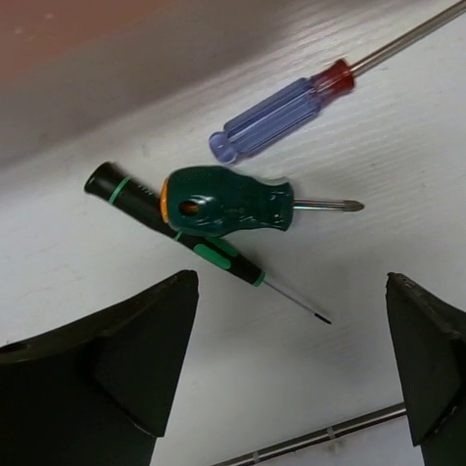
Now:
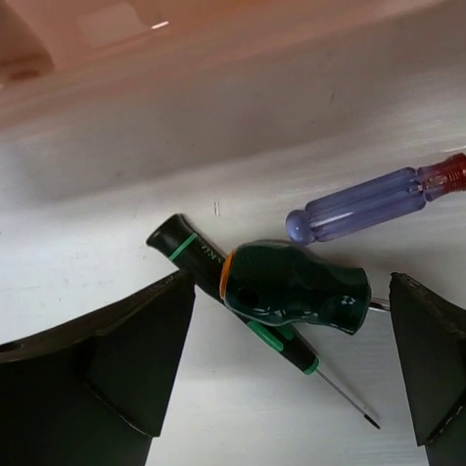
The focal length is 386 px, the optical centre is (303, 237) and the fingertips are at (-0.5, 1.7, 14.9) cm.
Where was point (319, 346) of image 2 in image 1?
[261, 259]
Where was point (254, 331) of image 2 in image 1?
[200, 255]
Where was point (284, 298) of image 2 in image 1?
[220, 205]
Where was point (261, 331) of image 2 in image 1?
[207, 252]
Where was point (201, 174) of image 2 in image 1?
[123, 122]
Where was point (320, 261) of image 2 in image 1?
[246, 174]
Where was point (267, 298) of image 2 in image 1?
[205, 206]
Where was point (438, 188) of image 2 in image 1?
[328, 91]
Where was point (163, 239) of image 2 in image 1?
[99, 183]
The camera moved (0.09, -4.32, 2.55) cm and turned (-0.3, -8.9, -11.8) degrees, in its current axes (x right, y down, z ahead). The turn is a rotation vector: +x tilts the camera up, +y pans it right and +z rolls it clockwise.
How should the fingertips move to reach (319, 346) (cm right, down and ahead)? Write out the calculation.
In image 1: (261, 259)
Lens distortion: small
With the camera's turn undone = (261, 259) rotated by (0.3, 8.9, 11.8) degrees = (317, 254)
Parallax in y = 254 - 346 = -92 px
Pixels from centre = 254 - 237 = 17 px
Depth = (focal length * move down - pixels from centre * move ahead) / parallax = (386 * (-4.32) - 17 * 2.55) / (-92) = (-1667.52 - 43.35) / (-92) = -1710.87 / (-92) = 18.6 cm
Right of the camera = (x - centre x) * depth / focal length = (319 - 303) * 18.6 / 386 = 0.8 cm
Down from the camera = (y - centre y) * depth / focal length = (346 - 237) * 18.6 / 386 = 5.3 cm
From the fingertips = (right, down, depth) - fingertips = (0.8, 5.3, 18.6) - (-0.5, 1.7, 14.9) = (1.3, 3.6, 3.7) cm
Would closing now pinch that exact spot? no
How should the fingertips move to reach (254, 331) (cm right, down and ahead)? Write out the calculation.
In image 1: (200, 255)
Lens distortion: small
With the camera's turn undone = (200, 255) rotated by (0.3, 8.9, 11.8) degrees = (261, 238)
Parallax in y = 238 - 331 = -93 px
Pixels from centre = 238 - 237 = 1 px
Depth = (focal length * move down - pixels from centre * move ahead) / parallax = (386 * (-4.32) - 1 * 2.55) / (-93) = (-1667.52 - 2.55) / (-93) = -1670.07 / (-93) = 18.0 cm
Right of the camera = (x - centre x) * depth / focal length = (254 - 303) * 18.0 / 386 = -2.3 cm
Down from the camera = (y - centre y) * depth / focal length = (331 - 237) * 18.0 / 386 = 4.4 cm
From the fingertips = (right, down, depth) - fingertips = (-2.3, 4.4, 18.0) - (-0.5, 1.7, 14.9) = (-1.8, 2.7, 3.1) cm
Would closing now pinch that exact spot? no
